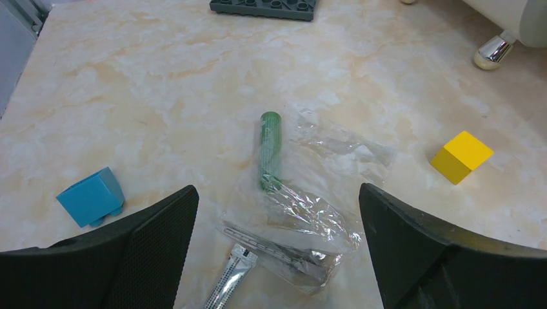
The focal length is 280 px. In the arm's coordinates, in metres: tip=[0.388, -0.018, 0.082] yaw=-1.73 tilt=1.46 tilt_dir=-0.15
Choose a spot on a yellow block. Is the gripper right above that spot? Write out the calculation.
Yellow block: at (462, 154)
Where the gripper would land: (285, 229)
Gap right in the image ~ 0.128 m
Gap up in the image ~ 0.043 m
Image right, in the arm's axes = (cos(yaw), sin(yaw)) = (cos(-1.73), sin(-1.73)) = (-0.159, -0.987)
Image up, in the arm's axes = (-sin(yaw), cos(yaw)) = (0.987, -0.159)
Move = gap right * image right + gap up * image up = 0.128 * (-0.159, -0.987) + 0.043 * (0.987, -0.159) = (0.022, -0.133) m
New position = tip + move = (0.388, -0.018) + (0.022, -0.133) = (0.410, -0.151) m
Length of the move = sqrt(0.022**2 + (-0.133)**2) = 0.135 m
Lined up (within 0.02 m)? 0.135 >= 0.02, so no
